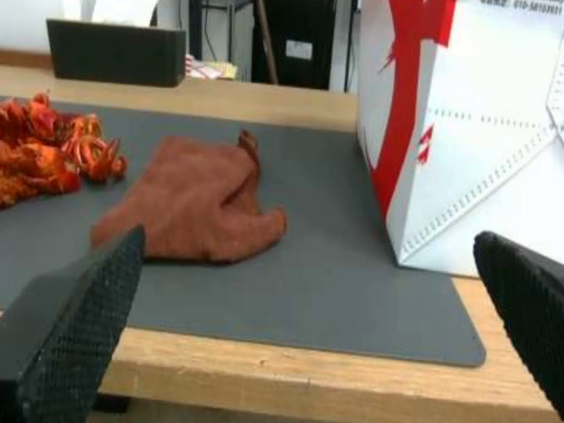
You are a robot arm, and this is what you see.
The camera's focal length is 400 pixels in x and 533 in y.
**Question:** If you stretched a string from pixel <114, 15> straight to pixel <77, 56>, how long would it be?
**Answer:** 0.096 meters

**Question:** Which is farther from the spot the photo was taken from, pixel <360, 282> or pixel <101, 21>?
**Answer:** Pixel <101, 21>

**Question:** Not the pixel distance, the real one: how far is pixel <58, 159> from pixel <16, 0>?
**Answer:** 0.622 meters

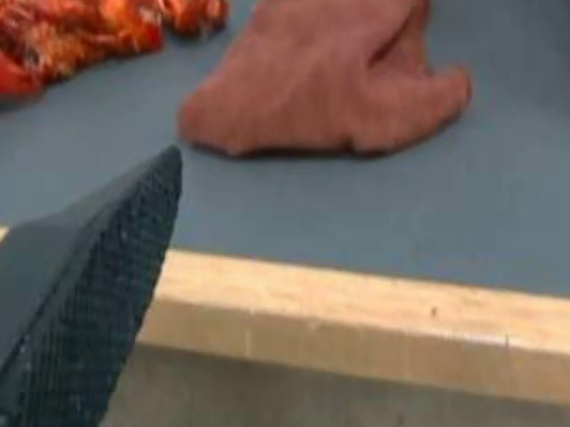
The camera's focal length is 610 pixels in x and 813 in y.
**Question:** If you stretched a string from pixel <65, 88> straight to pixel <128, 311>, how long would it be?
**Answer:** 0.316 meters

**Question:** Which is farther from the spot the photo was taken from, pixel <321, 348> or pixel <541, 59>?
**Answer:** Pixel <541, 59>

**Question:** Not the pixel distance, the real one: how far is pixel <466, 209> from pixel <541, 59>?
**Answer:** 0.139 meters

